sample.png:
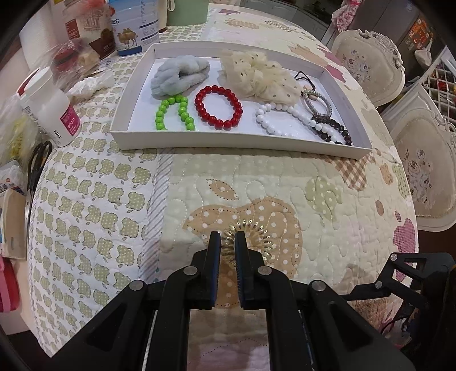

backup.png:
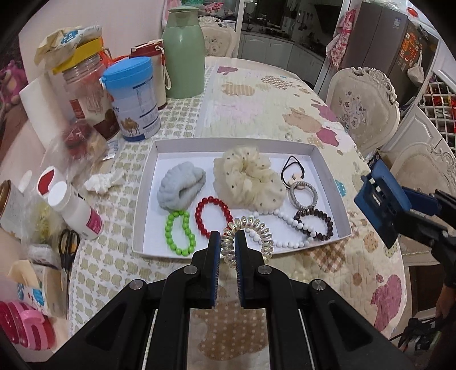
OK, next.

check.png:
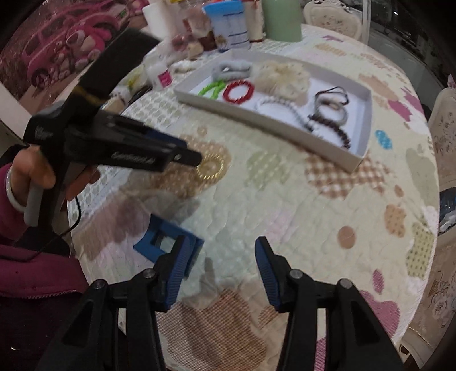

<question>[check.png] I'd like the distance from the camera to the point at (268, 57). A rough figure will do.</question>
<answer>294 millimetres</answer>
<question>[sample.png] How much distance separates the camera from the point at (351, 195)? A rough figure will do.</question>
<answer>194 millimetres</answer>
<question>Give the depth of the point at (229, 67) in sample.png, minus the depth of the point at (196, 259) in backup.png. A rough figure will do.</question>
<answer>94 millimetres</answer>
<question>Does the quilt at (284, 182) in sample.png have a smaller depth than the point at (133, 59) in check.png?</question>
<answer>no</answer>
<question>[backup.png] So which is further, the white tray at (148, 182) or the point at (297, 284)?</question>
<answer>the white tray at (148, 182)</answer>
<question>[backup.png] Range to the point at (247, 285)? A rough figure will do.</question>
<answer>73 millimetres</answer>
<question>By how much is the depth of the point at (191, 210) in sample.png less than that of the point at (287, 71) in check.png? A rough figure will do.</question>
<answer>87 millimetres</answer>
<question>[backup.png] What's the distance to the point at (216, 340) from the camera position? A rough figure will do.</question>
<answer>172 millimetres</answer>
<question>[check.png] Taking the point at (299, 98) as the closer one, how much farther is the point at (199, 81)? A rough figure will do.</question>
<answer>96 millimetres</answer>
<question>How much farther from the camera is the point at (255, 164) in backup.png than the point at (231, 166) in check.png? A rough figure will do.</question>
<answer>72 millimetres</answer>
